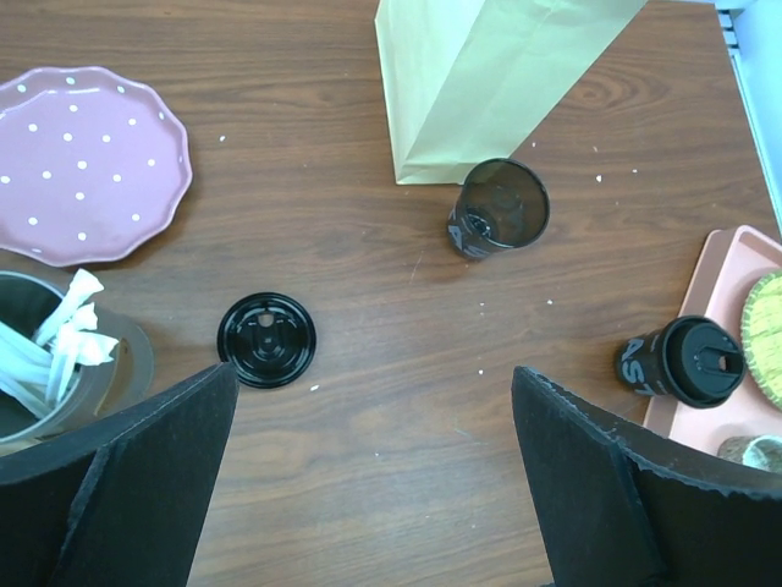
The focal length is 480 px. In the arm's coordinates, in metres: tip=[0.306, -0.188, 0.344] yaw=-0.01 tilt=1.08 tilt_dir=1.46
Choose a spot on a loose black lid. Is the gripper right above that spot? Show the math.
Loose black lid: at (266, 339)
Spot straight below the gripper: (317, 399)
Gap right in the image ≈ -0.051 m
Gap up in the image ≈ 0.055 m
Image right, in the arm's axes = (cos(yaw), sin(yaw)) = (cos(-0.01), sin(-0.01)) = (1.000, -0.010)
Image up, in the arm's axes = (-sin(yaw), cos(yaw)) = (0.010, 1.000)
Move = gap right · image right + gap up · image up = -0.051 · (1.000, -0.010) + 0.055 · (0.010, 1.000) = (-0.050, 0.056) m
Goal = tip + move = (0.306, -0.188) + (-0.050, 0.056) = (0.256, -0.132) m
Distance to move = √((-0.050)² + 0.056²) = 0.075 m
Lined up (within 0.02 m)? 0.075 ≥ 0.02, so no
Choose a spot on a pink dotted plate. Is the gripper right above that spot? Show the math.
Pink dotted plate: at (86, 160)
Spot straight below the gripper: (317, 399)
Gap right in the image ≈ -0.229 m
Gap up in the image ≈ 0.219 m
Image right, in the arm's axes = (cos(yaw), sin(yaw)) = (cos(-0.01), sin(-0.01)) = (1.000, -0.010)
Image up, in the arm's axes = (-sin(yaw), cos(yaw)) = (0.010, 1.000)
Move = gap right · image right + gap up · image up = -0.229 · (1.000, -0.010) + 0.219 · (0.010, 1.000) = (-0.227, 0.221) m
Goal = tip + move = (0.306, -0.188) + (-0.227, 0.221) = (0.079, 0.033) m
Distance to move = √((-0.227)² + 0.221²) = 0.317 m
Lined up (within 0.02 m)? 0.317 ≥ 0.02, so no
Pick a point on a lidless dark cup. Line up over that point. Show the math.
Lidless dark cup: at (501, 208)
Spot straight below the gripper: (317, 399)
Gap right in the image ≈ 0.187 m
Gap up in the image ≈ 0.203 m
Image right, in the arm's axes = (cos(yaw), sin(yaw)) = (cos(-0.01), sin(-0.01)) = (1.000, -0.010)
Image up, in the arm's axes = (-sin(yaw), cos(yaw)) = (0.010, 1.000)
Move = gap right · image right + gap up · image up = 0.187 · (1.000, -0.010) + 0.203 · (0.010, 1.000) = (0.189, 0.201) m
Goal = tip + move = (0.306, -0.188) + (0.189, 0.201) = (0.495, 0.013) m
Distance to move = √(0.189² + 0.201²) = 0.276 m
Lined up before moving (within 0.02 m)? 0.276 ≥ 0.02, so no
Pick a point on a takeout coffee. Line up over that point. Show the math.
Takeout coffee: at (684, 357)
Spot straight below the gripper: (317, 399)
Gap right in the image ≈ 0.331 m
Gap up in the image ≈ 0.037 m
Image right, in the arm's axes = (cos(yaw), sin(yaw)) = (cos(-0.01), sin(-0.01)) = (1.000, -0.010)
Image up, in the arm's axes = (-sin(yaw), cos(yaw)) = (0.010, 1.000)
Move = gap right · image right + gap up · image up = 0.331 · (1.000, -0.010) + 0.037 · (0.010, 1.000) = (0.331, 0.034) m
Goal = tip + move = (0.306, -0.188) + (0.331, 0.034) = (0.637, -0.154) m
Distance to move = √(0.331² + 0.034²) = 0.333 m
Lined up before moving (within 0.02 m)? 0.333 ≥ 0.02, so no
